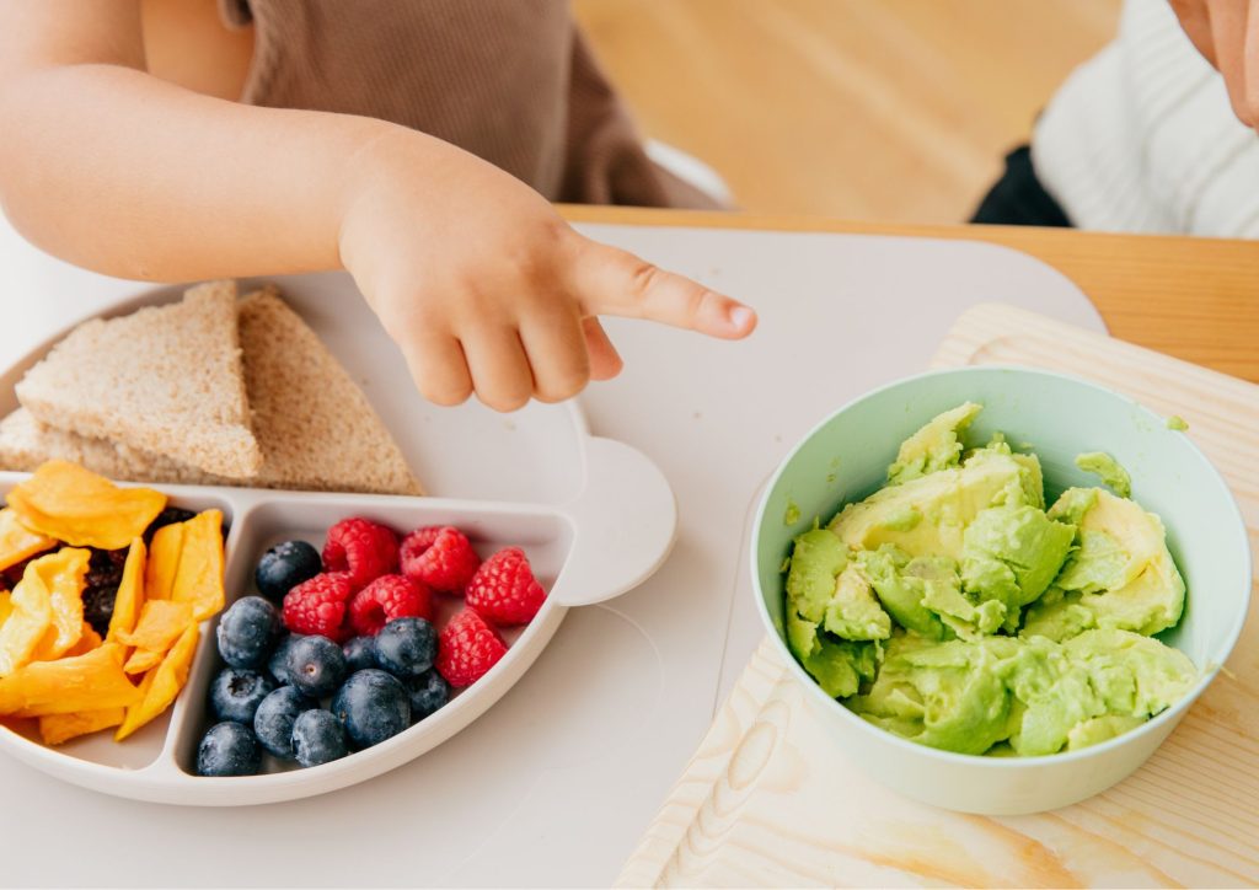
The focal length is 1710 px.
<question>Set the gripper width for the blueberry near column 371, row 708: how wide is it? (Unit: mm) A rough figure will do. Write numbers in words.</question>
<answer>Eighteen millimetres.</answer>
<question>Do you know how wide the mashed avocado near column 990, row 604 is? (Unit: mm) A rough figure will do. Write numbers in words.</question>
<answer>Ninety-four millimetres.</answer>
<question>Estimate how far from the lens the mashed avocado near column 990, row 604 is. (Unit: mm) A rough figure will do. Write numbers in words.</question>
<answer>Three hundred eighty millimetres.</answer>
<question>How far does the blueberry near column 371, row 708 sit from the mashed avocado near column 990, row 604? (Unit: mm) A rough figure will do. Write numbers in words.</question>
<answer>One hundred fifty-one millimetres.</answer>
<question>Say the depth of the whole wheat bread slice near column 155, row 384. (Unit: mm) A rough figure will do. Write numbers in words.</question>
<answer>Four hundred ninety-six millimetres.</answer>
